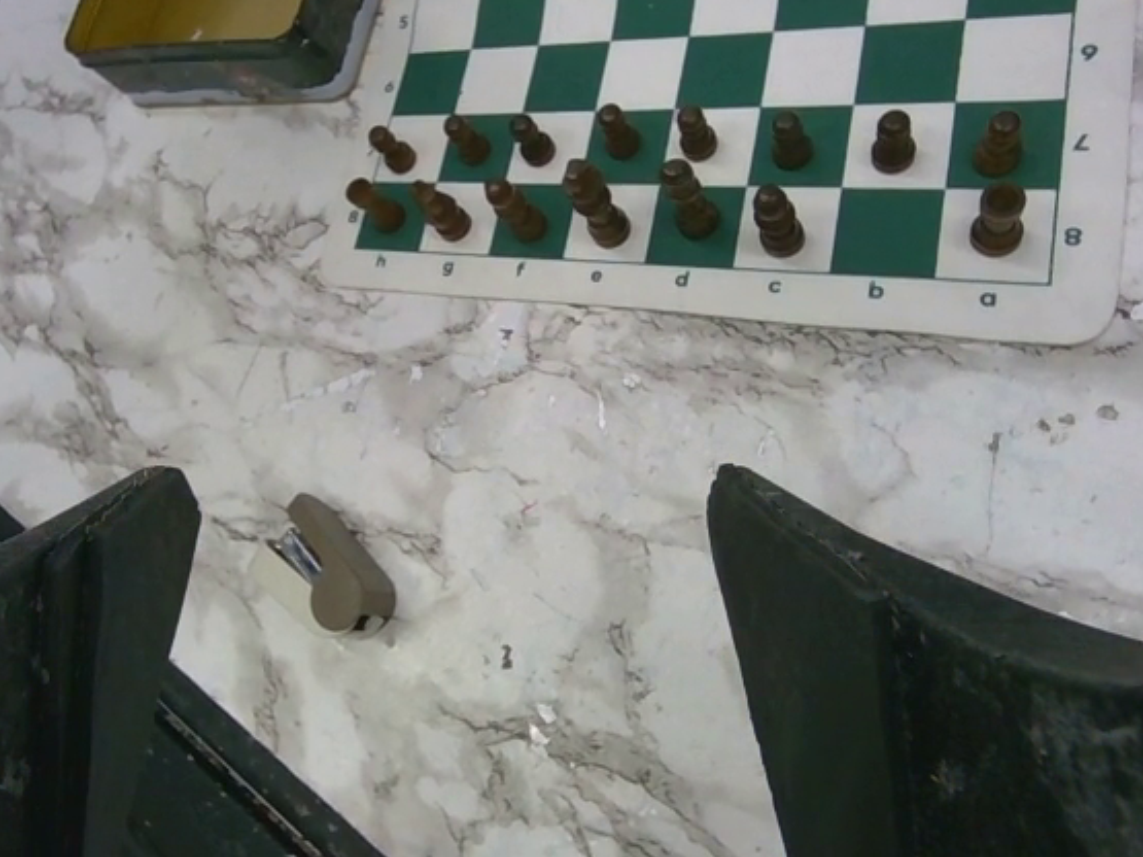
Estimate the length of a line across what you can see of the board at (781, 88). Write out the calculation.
Real size: about 33.9 cm
Edges: (366, 63), (1127, 110)
Apparent size = sqrt((1127 - 366)^2 + (110 - 63)^2) = 762 px
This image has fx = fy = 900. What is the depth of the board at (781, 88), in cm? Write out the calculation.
Distance = focal length * real size / apparent size = 900 * 33.9 / 762 = 40.0 cm
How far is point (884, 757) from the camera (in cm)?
8.5
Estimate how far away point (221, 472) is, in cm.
44.3
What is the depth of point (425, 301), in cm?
42.2
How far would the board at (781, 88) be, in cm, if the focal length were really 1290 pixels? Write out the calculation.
Distance = focal length * real size / apparent size = 1290 * 33.9 / 762 = 57.4 cm
